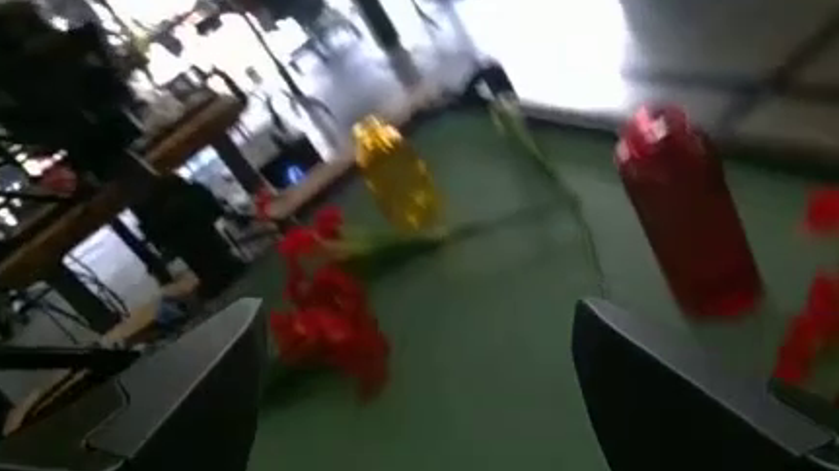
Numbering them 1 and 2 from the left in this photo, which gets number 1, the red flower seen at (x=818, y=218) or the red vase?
the red vase

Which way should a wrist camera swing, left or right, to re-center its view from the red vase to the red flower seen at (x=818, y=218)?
right

